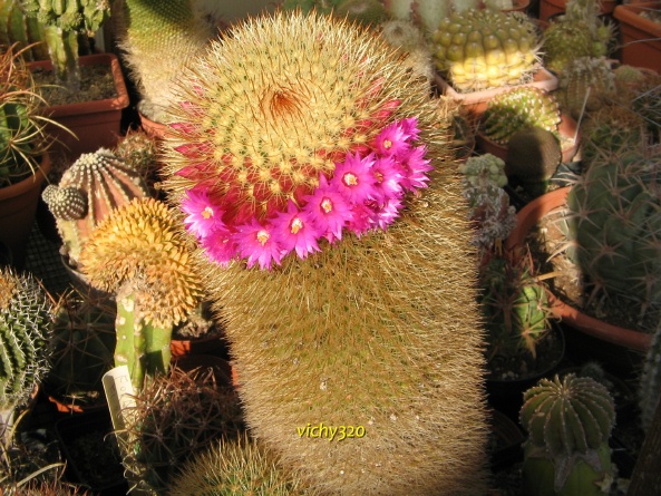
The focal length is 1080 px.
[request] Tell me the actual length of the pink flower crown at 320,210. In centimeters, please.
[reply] Approximately 8 cm.
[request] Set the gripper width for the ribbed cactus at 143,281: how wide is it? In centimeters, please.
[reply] Approximately 5 cm.
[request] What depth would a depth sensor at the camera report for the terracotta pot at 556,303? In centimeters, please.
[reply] Approximately 62 cm.
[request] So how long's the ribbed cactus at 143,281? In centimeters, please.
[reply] Approximately 8 cm.
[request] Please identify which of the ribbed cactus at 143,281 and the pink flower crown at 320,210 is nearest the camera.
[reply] The pink flower crown.
